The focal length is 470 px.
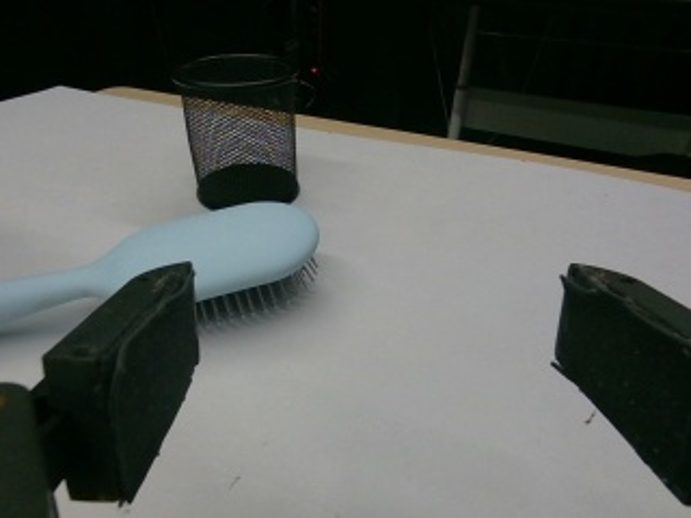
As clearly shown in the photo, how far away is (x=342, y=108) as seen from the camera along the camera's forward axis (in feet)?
6.663

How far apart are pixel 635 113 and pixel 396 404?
166.8 centimetres

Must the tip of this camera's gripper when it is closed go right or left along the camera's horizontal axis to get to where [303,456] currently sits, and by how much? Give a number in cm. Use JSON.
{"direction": "left", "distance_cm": 2.4}

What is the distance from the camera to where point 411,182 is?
410mm

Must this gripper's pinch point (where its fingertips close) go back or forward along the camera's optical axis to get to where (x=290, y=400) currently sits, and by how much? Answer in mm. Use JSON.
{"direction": "forward", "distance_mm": 105}

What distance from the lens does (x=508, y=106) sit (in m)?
1.633

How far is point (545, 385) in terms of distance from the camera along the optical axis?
0.756ft

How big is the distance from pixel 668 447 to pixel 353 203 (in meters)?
0.316

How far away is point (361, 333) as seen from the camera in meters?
0.255

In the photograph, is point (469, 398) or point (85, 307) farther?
point (85, 307)

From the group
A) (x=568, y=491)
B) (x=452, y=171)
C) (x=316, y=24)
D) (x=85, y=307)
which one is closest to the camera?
(x=568, y=491)

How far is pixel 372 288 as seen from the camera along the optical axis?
0.944 feet

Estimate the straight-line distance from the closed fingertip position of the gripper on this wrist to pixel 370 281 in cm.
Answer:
18.1

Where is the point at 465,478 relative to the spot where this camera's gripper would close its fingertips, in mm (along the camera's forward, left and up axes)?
(77, -42, -82)

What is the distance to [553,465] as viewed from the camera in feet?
0.643

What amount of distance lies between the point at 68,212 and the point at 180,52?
53.27 inches

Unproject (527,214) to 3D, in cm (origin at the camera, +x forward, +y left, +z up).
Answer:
(37.1, -14.3, 3.5)

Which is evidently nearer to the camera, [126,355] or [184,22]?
[126,355]

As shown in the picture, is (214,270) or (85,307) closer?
(214,270)

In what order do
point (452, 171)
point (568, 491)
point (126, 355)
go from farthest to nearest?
1. point (452, 171)
2. point (568, 491)
3. point (126, 355)

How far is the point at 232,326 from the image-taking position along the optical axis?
255mm

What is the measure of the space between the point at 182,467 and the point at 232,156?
0.693ft

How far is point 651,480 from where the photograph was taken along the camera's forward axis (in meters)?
0.193

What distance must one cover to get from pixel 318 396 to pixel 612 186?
342mm

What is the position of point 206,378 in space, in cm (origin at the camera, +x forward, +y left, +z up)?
(22.6, 6.8, -5.8)

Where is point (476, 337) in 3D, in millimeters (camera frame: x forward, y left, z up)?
(256, -71, -43)

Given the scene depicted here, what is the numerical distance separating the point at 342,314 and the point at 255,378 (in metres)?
0.064
